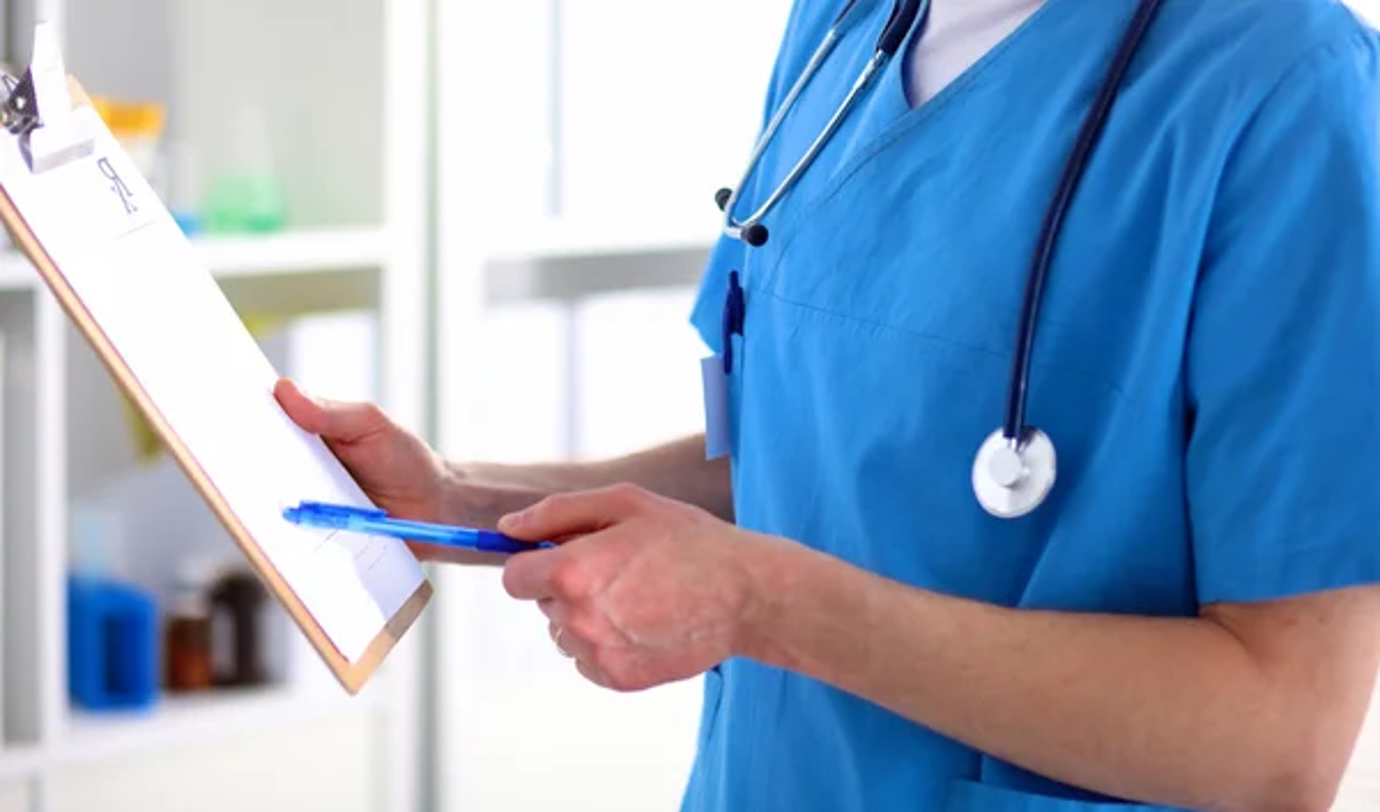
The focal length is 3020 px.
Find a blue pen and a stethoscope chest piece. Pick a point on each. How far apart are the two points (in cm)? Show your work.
Blue pen: pixel (405, 527), depth: about 143.7 cm
Stethoscope chest piece: pixel (1013, 472), depth: about 141.6 cm
Offset in the image plane: about 28.8 cm
Depth offset = 143.7 - 141.6 = 2.1 cm
Distance = sqrt(offset in the image plane^2 + depth offset^2) = sqrt(28.8^2 + 2.1^2) = 28.9 cm
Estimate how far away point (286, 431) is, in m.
1.497
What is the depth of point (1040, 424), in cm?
142.2
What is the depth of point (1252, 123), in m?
1.381
